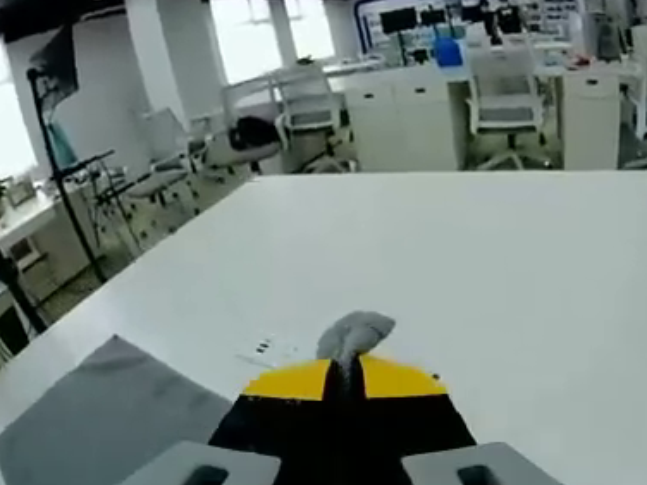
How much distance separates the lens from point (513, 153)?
2308mm

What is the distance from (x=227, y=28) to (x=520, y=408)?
6182mm

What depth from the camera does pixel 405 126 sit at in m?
2.482

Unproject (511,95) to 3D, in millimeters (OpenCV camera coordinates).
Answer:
(1225, -923, 1993)

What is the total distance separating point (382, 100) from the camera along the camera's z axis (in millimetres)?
2467

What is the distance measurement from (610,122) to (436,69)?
61.38 inches

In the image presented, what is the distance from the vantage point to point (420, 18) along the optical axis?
462.2 centimetres

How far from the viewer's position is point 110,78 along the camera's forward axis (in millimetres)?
4043

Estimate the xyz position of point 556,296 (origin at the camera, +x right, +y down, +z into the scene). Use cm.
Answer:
(30.6, 8.1, 40.9)

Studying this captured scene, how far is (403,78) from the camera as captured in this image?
2.506 metres

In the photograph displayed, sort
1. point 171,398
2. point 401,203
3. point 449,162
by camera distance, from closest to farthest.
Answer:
point 171,398
point 401,203
point 449,162

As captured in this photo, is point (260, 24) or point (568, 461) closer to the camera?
point (568, 461)

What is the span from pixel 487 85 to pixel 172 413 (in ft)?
8.191

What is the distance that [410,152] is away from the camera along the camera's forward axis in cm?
257.3

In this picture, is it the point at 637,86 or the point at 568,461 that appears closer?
the point at 568,461

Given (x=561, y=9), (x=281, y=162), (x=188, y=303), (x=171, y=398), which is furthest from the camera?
(x=561, y=9)

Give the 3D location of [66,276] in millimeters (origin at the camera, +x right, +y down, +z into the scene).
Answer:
(-2167, 356, 2520)

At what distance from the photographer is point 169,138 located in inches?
125.56

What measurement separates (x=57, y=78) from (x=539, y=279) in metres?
2.032

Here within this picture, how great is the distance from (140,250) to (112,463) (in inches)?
107.10

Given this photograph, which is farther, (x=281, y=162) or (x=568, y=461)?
(x=281, y=162)

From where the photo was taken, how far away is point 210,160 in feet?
12.373

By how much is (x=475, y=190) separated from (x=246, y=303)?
511 mm
